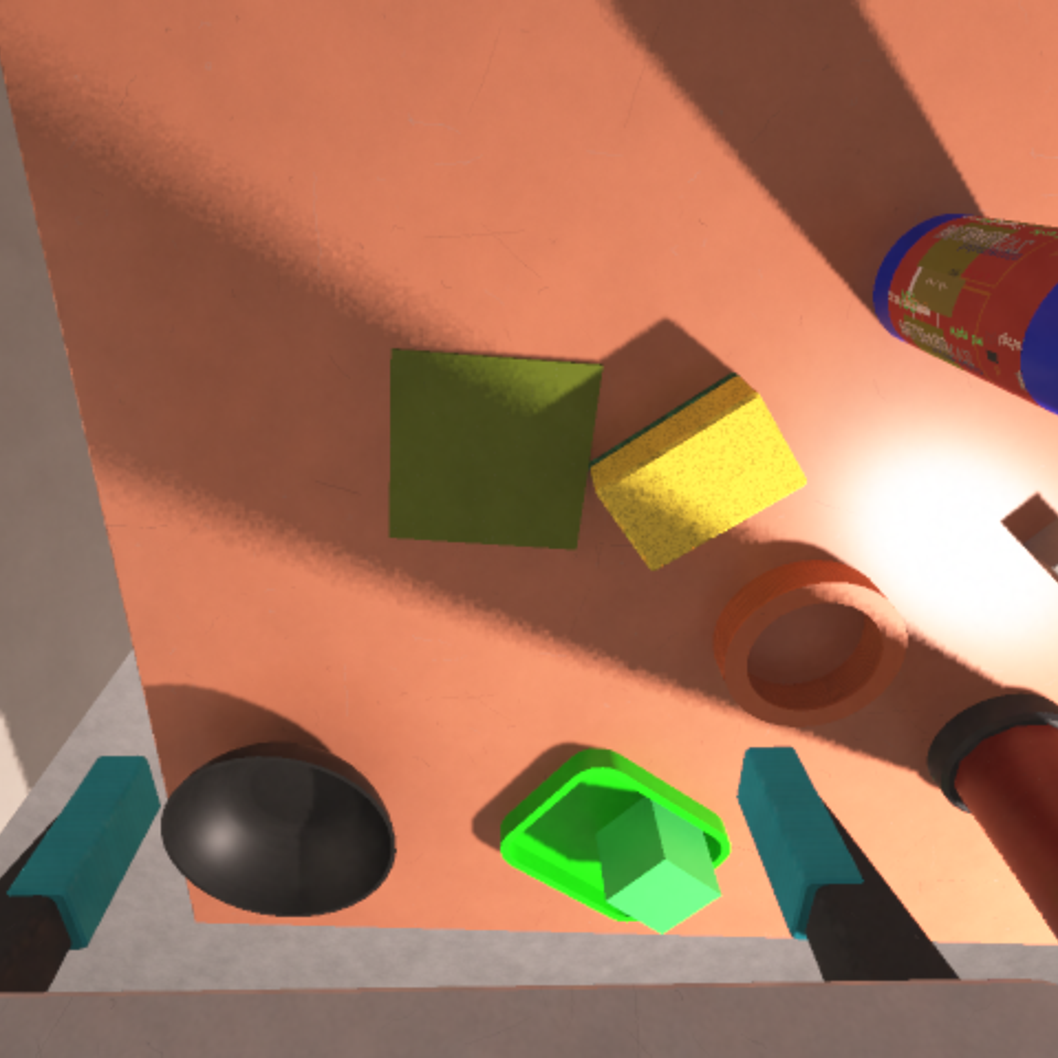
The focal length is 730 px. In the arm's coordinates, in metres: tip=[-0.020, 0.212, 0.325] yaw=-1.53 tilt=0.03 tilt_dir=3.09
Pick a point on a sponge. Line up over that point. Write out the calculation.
Sponge: pixel (697, 472)
Spot straight below the gripper: (476, 385)
Offset right in the picture ≈ 0.105 m
Offset up in the picture ≈ -0.034 m
Picture right, in the arm's axes = (cos(yaw), sin(yaw)) = (cos(-1.53), sin(-1.53)) = (0.041, -0.999)
Picture up, in the arm's axes = (-sin(yaw), cos(yaw)) = (0.999, 0.041)
Move = offset right × picture right + offset up × picture up = 0.105 × (0.041, -0.999) + (-0.034) × (0.999, 0.041) = (-0.030, -0.106) m
Goal = tip + move = (-0.020, 0.212) + (-0.030, -0.106) = (-0.050, 0.106) m
Length of the move = √((-0.030)² + (-0.106)²) = 0.110 m
Lined up to begin with (within 0.02 m)? 0.110 ≥ 0.02, so no
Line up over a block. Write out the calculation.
Block: pixel (655, 865)
Spot straight below the gripper: (476, 385)
Offset right in the picture ≈ 0.102 m
Offset up in the picture ≈ -0.287 m
Picture right, in the arm's axes = (cos(yaw), sin(yaw)) = (cos(-1.53), sin(-1.53)) = (0.041, -0.999)
Picture up, in the arm's axes = (-sin(yaw), cos(yaw)) = (0.999, 0.041)
Move = offset right × picture right + offset up × picture up = 0.102 × (0.041, -0.999) + (-0.287) × (0.999, 0.041) = (-0.283, -0.114) m
Goal = tip + move = (-0.020, 0.212) + (-0.283, -0.114) = (-0.303, 0.098) m
Length of the move = √((-0.283)² + (-0.114)²) = 0.305 m
Lined up to begin with (within 0.02 m)? 0.305 ≥ 0.02, so no
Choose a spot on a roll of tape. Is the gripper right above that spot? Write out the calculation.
Roll of tape: pixel (832, 686)
Spot straight below the gripper: (476, 385)
Offset right in the picture ≈ 0.209 m
Offset up in the picture ≈ -0.187 m
Picture right, in the arm's axes = (cos(yaw), sin(yaw)) = (cos(-1.53), sin(-1.53)) = (0.041, -0.999)
Picture up, in the arm's axes = (-sin(yaw), cos(yaw)) = (0.999, 0.041)
Move = offset right × picture right + offset up × picture up = 0.209 × (0.041, -0.999) + (-0.187) × (0.999, 0.041) = (-0.178, -0.216) m
Goal = tip + move = (-0.020, 0.212) + (-0.178, -0.216) = (-0.198, -0.004) m
Length of the move = √((-0.178)² + (-0.216)²) = 0.280 m
Lined up (within 0.02 m)? 0.280 ≥ 0.02, so no
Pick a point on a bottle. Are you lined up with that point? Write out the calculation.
Bottle: pixel (1056, 318)
Spot straight below the gripper: (476, 385)
Offset right in the picture ≈ 0.189 m
Offset up in the picture ≈ 0.053 m
Picture right, in the arm's axes = (cos(yaw), sin(yaw)) = (cos(-1.53), sin(-1.53)) = (0.041, -0.999)
Picture up, in the arm's axes = (-sin(yaw), cos(yaw)) = (0.999, 0.041)
Move = offset right × picture right + offset up × picture up = 0.189 × (0.041, -0.999) + 0.053 × (0.999, 0.041) = (0.061, -0.187) m
Goal = tip + move = (-0.020, 0.212) + (0.061, -0.187) = (0.041, 0.025) m
Length of the move = √(0.061² + (-0.187)²) = 0.197 m
Lined up (within 0.02 m)? 0.197 ≥ 0.02, so no
